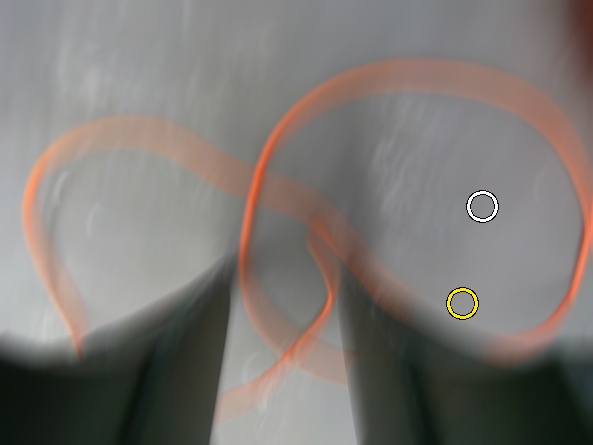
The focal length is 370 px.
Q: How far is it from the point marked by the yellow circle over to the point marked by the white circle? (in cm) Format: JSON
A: {"estimate_cm": 4.4}
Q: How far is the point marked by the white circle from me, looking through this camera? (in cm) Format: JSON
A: {"estimate_cm": 14.0}
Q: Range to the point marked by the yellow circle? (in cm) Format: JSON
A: {"estimate_cm": 15.7}
